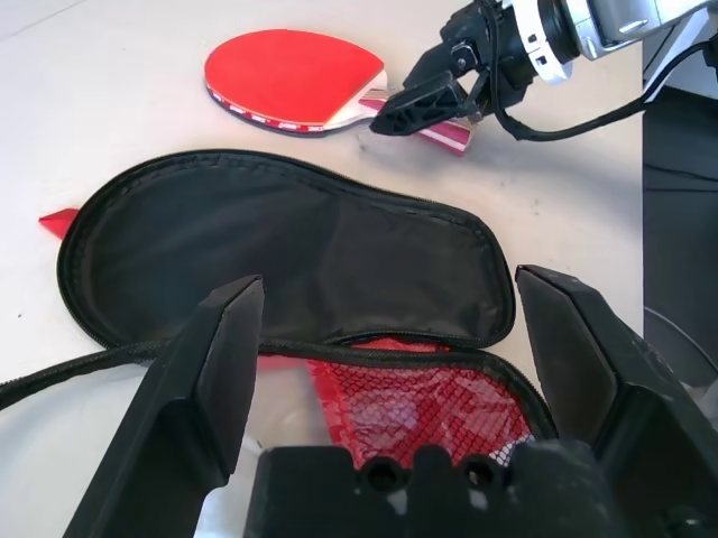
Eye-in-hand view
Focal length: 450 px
The estimated depth of pixel <74, 472> from the camera is 18.7cm.
The estimated depth of pixel <244, 378> from the camera is 10.2cm.
The estimated depth of pixel <434, 243> from the camera is 29.6cm.
The estimated depth of pixel <599, 321> from the camera is 8.9cm.
The estimated depth of pixel <628, 286> from the camera is 30.7cm.
The estimated depth of pixel <232, 399> from the camera is 9.3cm.
Along the camera's viewing axis, pixel <212, 423> is 8.1cm out.
Between pixel <599, 321> and pixel <74, 472>, the distance is 21.0cm.
